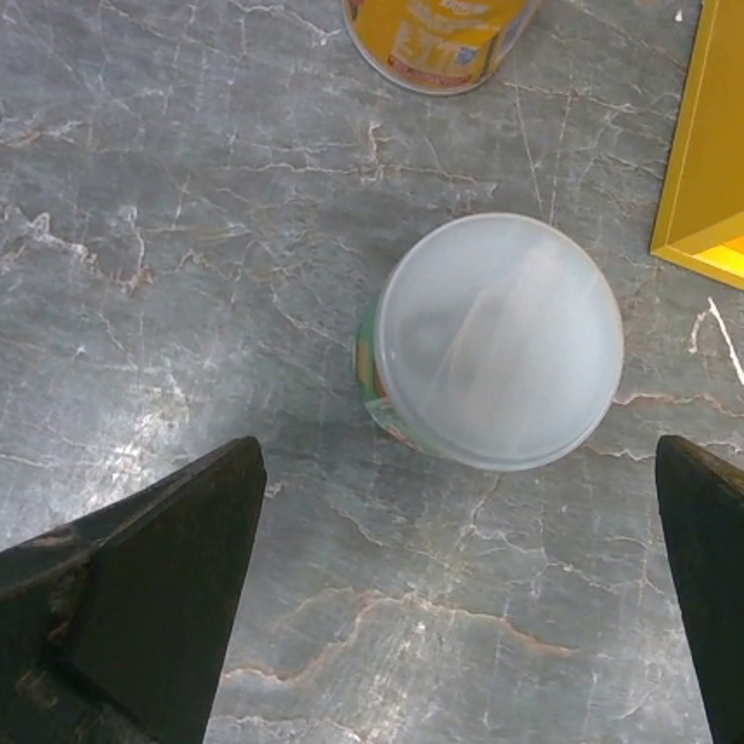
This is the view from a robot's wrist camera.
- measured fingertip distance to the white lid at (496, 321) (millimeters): 41
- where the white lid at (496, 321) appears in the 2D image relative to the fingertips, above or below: above
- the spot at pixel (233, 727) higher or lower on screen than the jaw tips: lower
